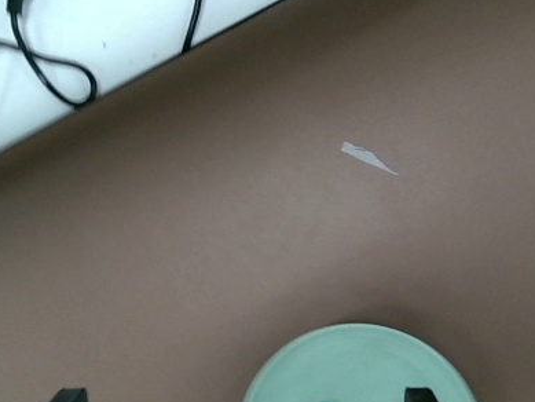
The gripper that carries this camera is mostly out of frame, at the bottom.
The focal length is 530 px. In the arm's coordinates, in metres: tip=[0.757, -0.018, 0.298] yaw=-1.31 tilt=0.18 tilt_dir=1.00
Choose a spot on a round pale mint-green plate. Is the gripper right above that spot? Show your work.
Round pale mint-green plate: at (355, 369)
Going straight down, the gripper lands at: (314, 284)
Gap right in the image ≈ 0.034 m
Gap up in the image ≈ -0.071 m
Image right, in the arm's axes = (cos(yaw), sin(yaw)) = (cos(-1.31), sin(-1.31)) = (0.258, -0.966)
Image up, in the arm's axes = (-sin(yaw), cos(yaw)) = (0.966, 0.258)
Move = gap right × image right + gap up × image up = 0.034 × (0.258, -0.966) + (-0.071) × (0.966, 0.258) = (-0.060, -0.051) m
New position = tip + move = (0.757, -0.018) + (-0.060, -0.051) = (0.697, -0.069) m
Length of the move = √((-0.060)² + (-0.051)²) = 0.079 m
Lined up (within 0.02 m)? 0.079 ≥ 0.02, so no
